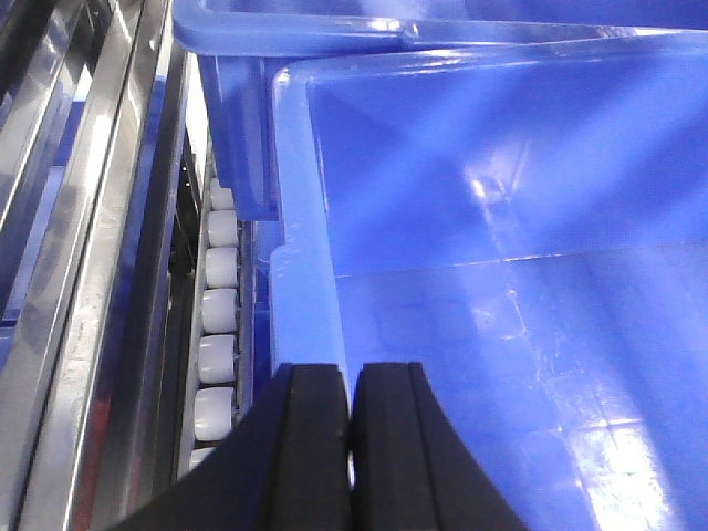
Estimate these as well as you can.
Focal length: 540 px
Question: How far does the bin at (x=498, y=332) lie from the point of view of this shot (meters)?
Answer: Somewhere near 0.377 meters.

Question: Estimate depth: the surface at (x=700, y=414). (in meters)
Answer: I'd estimate 0.332 meters.

